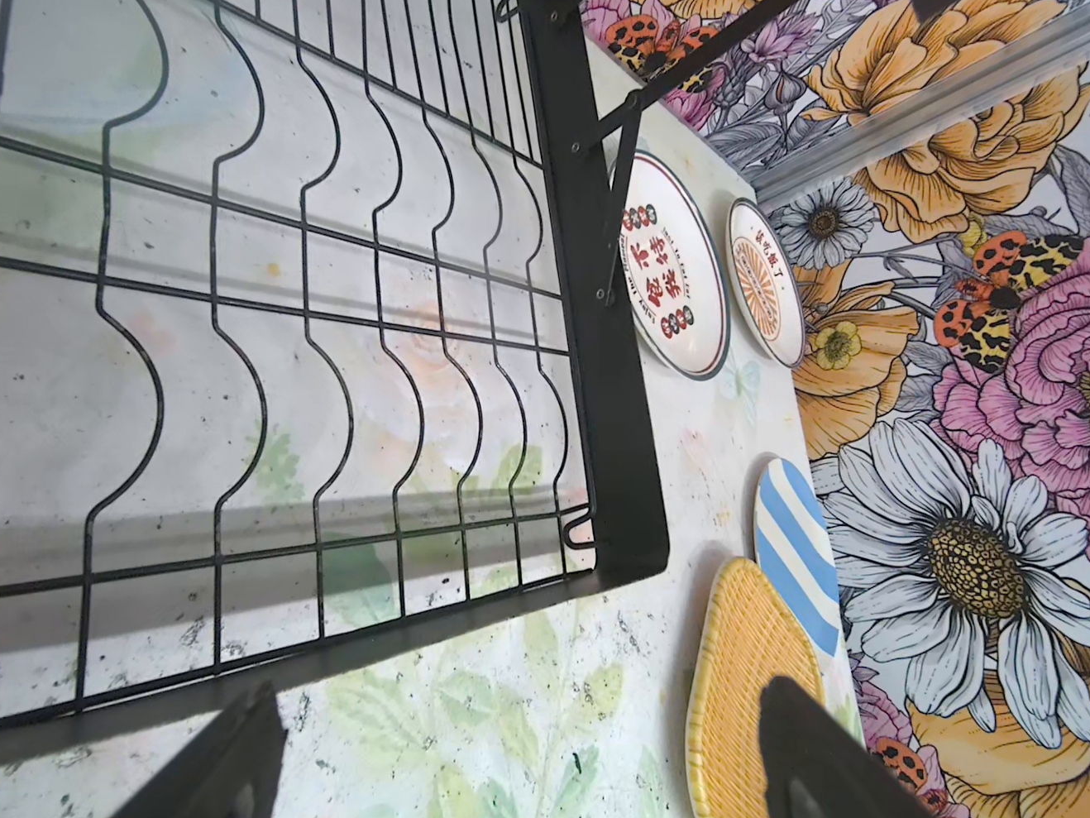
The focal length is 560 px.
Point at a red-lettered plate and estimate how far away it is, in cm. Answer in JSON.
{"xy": [668, 251], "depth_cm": 53.0}
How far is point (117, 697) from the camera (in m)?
0.17
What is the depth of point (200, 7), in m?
0.24
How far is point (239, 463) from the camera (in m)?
0.22
